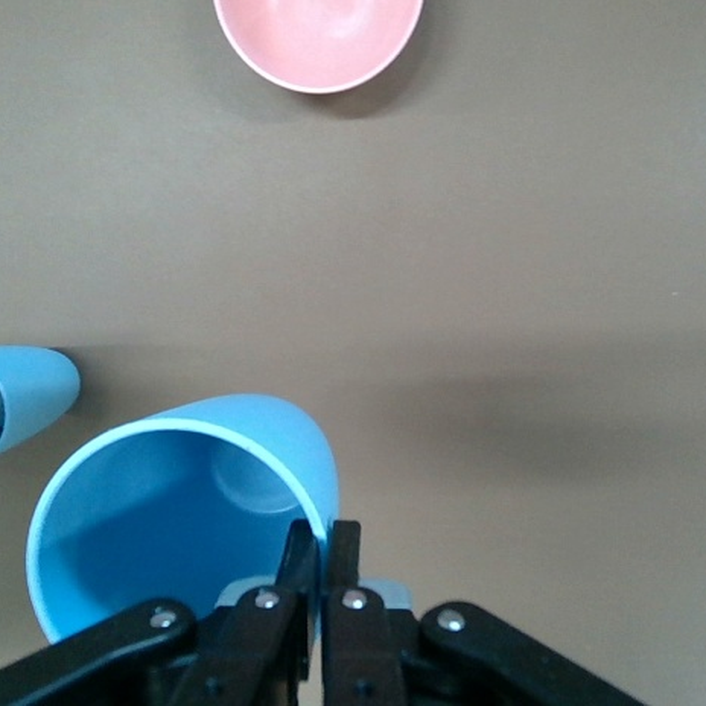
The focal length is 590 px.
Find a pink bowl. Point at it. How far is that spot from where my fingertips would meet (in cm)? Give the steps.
Where the fingertips would meet: pixel (328, 557), depth ~ 16.4 cm
Pink bowl: pixel (314, 32), depth ~ 41.3 cm
Ahead = object depth - fingertip depth = 41.3 - 16.4 = 24.9 cm
Right of the fingertips ~ -2.7 cm
Down from the fingertips ~ -27.9 cm
Distance = sqrt(ahead**2 + right**2 + down**2) = sqrt(24.9**2 + (-2.7)**2 + (-27.9)**2) = 37.5 cm
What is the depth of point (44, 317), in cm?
47.8
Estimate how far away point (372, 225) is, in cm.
45.3
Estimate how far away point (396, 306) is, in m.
0.464
